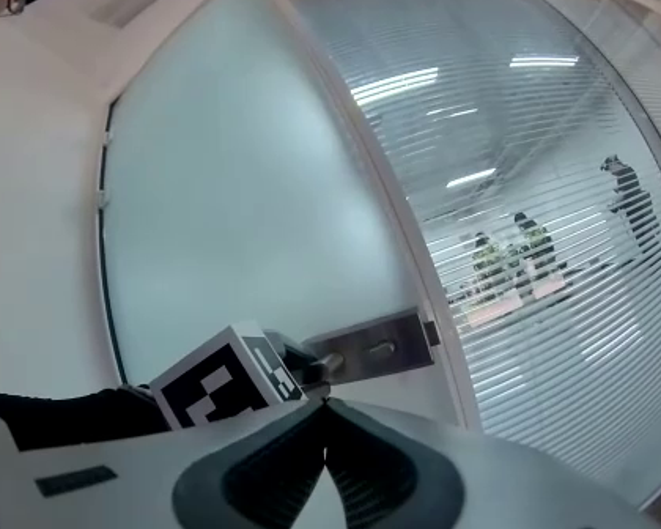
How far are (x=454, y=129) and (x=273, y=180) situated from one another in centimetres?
42.8

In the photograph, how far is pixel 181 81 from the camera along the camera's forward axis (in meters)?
0.664

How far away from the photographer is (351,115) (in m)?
0.501

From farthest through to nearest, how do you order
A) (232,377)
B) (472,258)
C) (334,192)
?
(334,192) → (472,258) → (232,377)

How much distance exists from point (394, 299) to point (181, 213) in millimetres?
568

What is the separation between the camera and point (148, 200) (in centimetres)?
60.0

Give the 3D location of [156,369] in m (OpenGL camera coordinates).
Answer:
(-0.476, -0.281, -0.527)

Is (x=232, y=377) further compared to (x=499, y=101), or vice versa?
(x=499, y=101)

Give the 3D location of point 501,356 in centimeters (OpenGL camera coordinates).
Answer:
(33.9, -17.8, -39.2)

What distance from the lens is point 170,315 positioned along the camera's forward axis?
0.533m

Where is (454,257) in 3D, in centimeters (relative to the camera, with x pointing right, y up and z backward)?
(24.1, 1.6, -43.5)

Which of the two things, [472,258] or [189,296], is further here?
[189,296]

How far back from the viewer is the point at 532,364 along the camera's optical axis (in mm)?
376

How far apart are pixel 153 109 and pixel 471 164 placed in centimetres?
103.8

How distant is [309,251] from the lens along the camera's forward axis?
488 millimetres

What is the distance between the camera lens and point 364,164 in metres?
0.477

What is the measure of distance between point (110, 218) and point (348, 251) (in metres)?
0.814

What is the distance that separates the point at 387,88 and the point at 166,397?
0.692 m

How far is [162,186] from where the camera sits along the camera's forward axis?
0.594m

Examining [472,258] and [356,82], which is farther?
[356,82]

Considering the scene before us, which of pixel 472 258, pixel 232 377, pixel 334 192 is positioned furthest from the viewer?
pixel 334 192

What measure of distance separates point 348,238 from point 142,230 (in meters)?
0.601

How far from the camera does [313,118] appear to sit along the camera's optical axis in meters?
0.531
